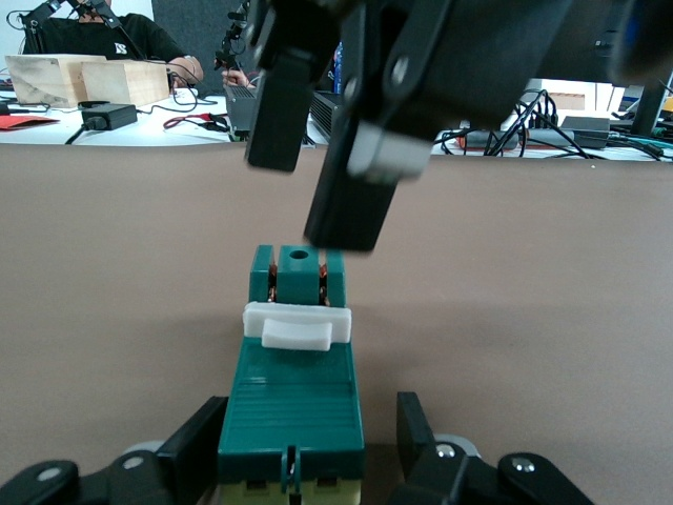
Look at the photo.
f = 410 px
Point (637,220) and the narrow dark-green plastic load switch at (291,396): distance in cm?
39.5
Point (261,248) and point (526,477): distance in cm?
13.4
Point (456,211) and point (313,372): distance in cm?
27.7
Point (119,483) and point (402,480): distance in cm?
8.7
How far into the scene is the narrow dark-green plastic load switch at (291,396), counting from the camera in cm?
13.0
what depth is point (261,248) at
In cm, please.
18.8
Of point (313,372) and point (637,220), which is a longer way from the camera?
point (637,220)
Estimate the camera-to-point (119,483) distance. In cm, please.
10.3
